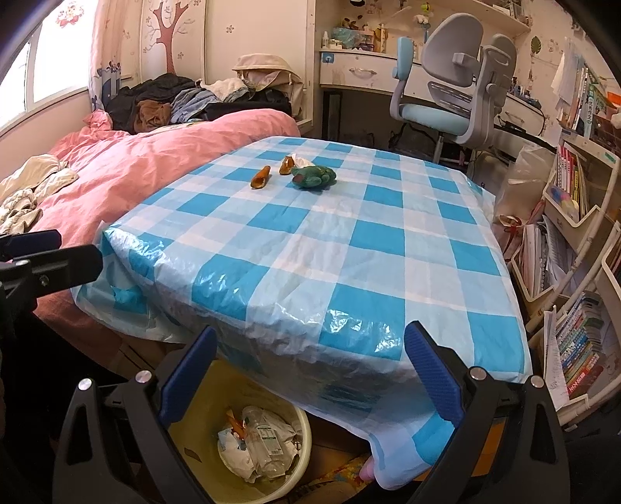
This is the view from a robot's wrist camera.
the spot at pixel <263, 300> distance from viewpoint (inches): 7
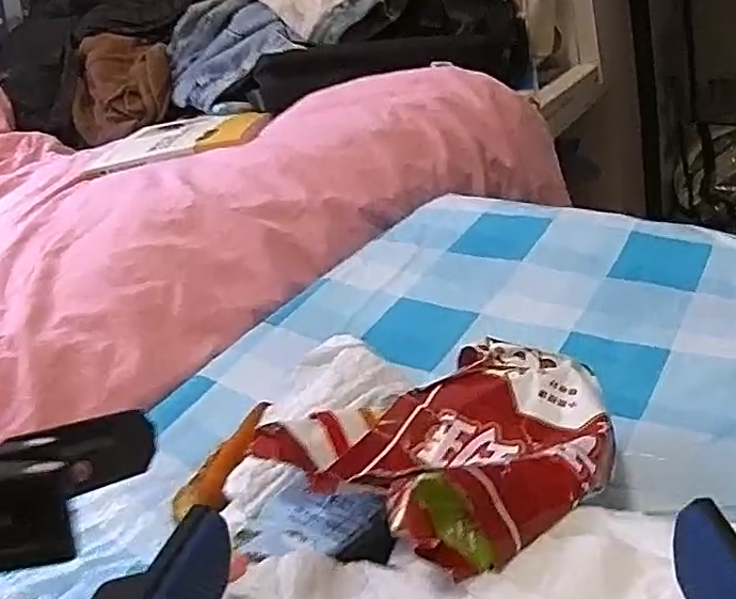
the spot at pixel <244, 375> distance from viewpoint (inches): 15
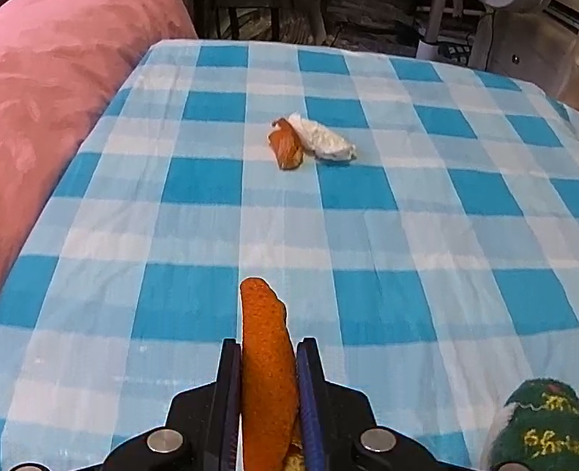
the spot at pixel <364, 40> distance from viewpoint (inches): 52
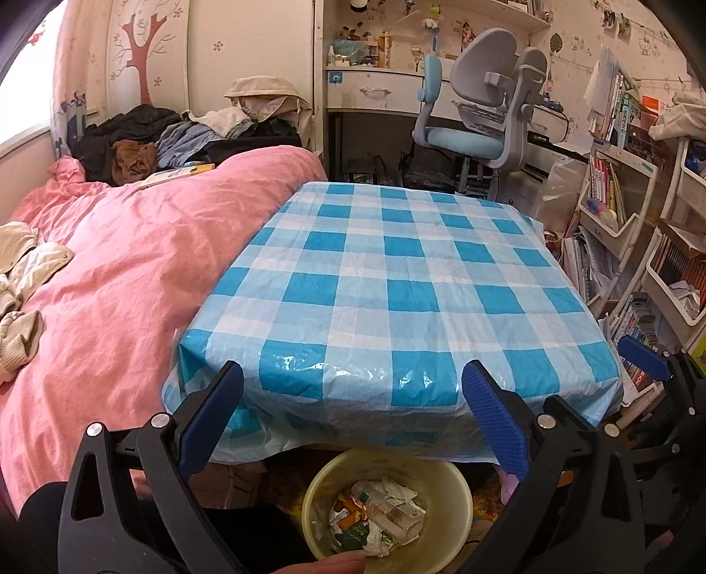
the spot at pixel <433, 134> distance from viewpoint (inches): 32
